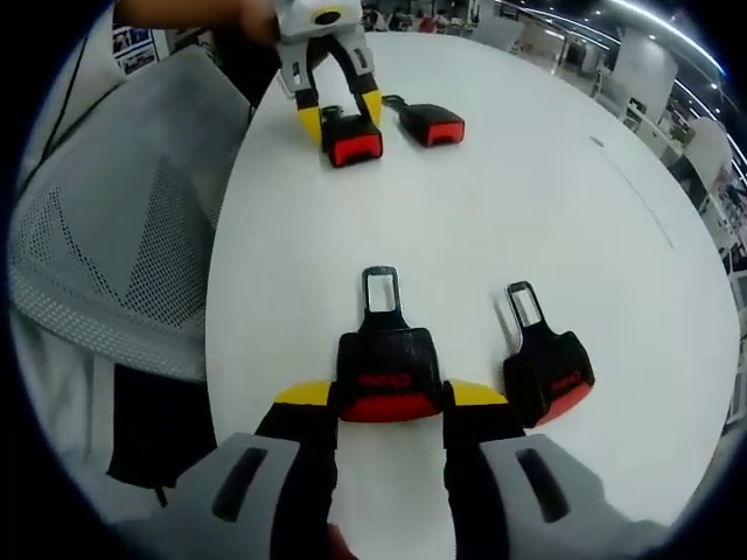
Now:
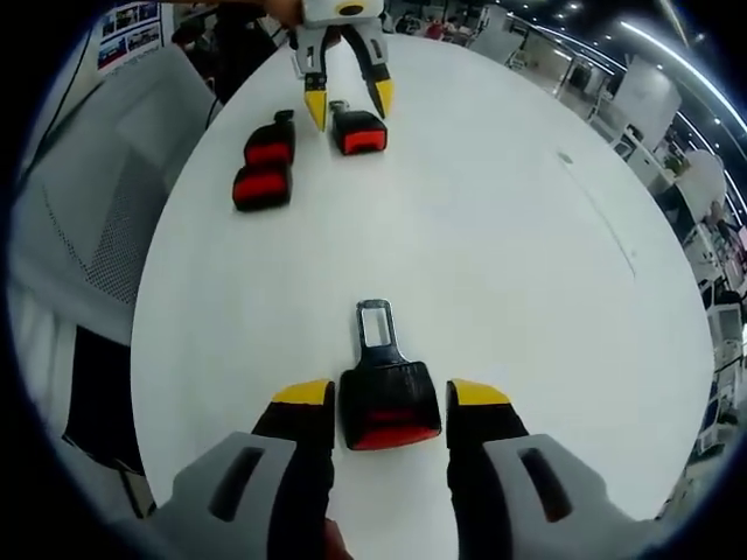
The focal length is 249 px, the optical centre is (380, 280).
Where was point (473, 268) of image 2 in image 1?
[568, 251]
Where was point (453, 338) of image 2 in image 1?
[570, 314]
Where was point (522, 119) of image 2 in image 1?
[552, 108]
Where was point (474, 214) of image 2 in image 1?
[553, 201]
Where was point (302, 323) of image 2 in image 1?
[451, 316]
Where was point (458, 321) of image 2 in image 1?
[570, 298]
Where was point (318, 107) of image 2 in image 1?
moved
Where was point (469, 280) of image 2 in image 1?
[568, 261]
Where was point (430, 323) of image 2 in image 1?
[553, 302]
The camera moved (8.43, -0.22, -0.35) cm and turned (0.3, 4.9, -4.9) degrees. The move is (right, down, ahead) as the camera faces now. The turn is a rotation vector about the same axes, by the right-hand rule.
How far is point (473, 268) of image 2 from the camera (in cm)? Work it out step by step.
Match in image 1: (568, 251)
Lens distortion: too large to triangulate
Depth ≈ 20.7 cm
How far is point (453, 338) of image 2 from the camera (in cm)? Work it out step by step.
Match in image 1: (570, 314)
Lens distortion: too large to triangulate
Depth ≈ 17.3 cm
